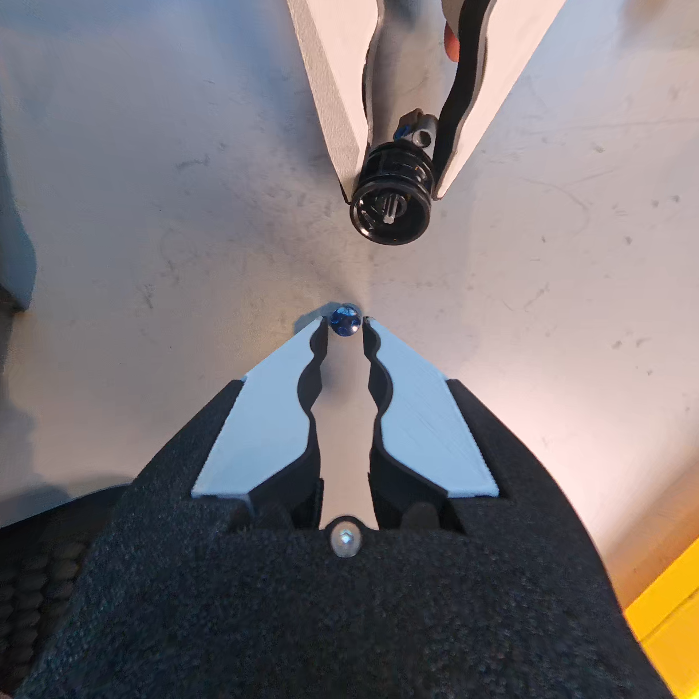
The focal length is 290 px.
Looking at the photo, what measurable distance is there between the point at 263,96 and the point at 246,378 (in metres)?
0.131

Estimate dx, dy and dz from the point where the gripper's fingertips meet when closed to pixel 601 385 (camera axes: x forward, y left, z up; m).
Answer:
(0.015, -0.144, -0.035)

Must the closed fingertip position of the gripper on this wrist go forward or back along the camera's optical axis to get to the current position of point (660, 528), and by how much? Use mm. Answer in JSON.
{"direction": "forward", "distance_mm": 38}

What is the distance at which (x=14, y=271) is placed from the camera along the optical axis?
0.150 m

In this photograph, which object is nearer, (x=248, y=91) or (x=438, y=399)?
(x=438, y=399)

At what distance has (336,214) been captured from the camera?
14.6cm

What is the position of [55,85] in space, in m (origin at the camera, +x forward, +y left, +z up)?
(0.132, 0.132, 0.119)

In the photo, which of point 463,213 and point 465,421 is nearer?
point 465,421

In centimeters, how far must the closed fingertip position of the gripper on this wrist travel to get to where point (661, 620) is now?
25.9

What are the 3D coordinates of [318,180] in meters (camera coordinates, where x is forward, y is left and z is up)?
(0.142, 0.015, 0.082)

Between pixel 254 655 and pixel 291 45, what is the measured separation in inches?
7.77

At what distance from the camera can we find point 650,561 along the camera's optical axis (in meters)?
0.197

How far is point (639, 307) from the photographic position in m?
0.157

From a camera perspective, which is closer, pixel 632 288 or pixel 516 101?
pixel 516 101

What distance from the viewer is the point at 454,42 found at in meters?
0.110

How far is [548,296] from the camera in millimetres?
156

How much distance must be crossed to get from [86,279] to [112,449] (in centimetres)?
9.9

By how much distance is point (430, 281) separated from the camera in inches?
6.06

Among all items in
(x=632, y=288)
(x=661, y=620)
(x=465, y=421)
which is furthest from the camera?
(x=661, y=620)

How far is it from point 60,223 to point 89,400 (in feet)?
0.310

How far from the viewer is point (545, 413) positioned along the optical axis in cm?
17.2

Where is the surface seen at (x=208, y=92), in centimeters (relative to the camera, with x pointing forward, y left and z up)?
(13.3, 6.4, 11.7)

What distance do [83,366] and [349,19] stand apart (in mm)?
196

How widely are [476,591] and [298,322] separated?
0.133 meters

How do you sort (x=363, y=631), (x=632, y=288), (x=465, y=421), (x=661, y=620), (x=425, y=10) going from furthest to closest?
1. (x=661, y=620)
2. (x=632, y=288)
3. (x=425, y=10)
4. (x=465, y=421)
5. (x=363, y=631)

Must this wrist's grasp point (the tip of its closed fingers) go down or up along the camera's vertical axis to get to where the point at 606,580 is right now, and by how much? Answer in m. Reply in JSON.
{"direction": "down", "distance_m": 0.054}

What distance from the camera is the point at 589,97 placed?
0.135 metres
